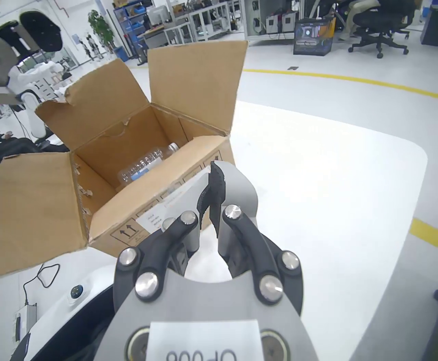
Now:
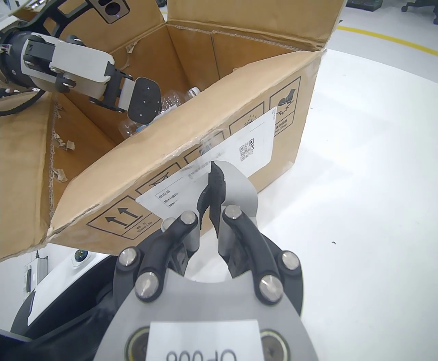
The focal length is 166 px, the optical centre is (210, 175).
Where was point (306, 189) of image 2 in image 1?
hidden
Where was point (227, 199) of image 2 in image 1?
moved
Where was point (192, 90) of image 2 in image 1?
[171, 145]
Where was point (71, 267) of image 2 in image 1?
[67, 304]
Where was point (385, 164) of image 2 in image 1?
[301, 186]
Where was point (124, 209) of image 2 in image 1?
[129, 225]
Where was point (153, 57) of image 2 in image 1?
[141, 125]
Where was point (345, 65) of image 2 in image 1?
[279, 117]
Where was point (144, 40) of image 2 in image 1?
[135, 115]
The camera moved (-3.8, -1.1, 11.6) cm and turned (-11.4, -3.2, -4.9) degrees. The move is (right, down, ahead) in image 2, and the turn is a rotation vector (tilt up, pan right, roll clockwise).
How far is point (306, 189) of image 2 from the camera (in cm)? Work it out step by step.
Same point in image 1: hidden, so can't triangulate
Estimated depth: about 22.8 cm
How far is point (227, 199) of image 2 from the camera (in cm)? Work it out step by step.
Same point in image 1: it moved, so can't triangulate
Estimated depth: about 9.4 cm
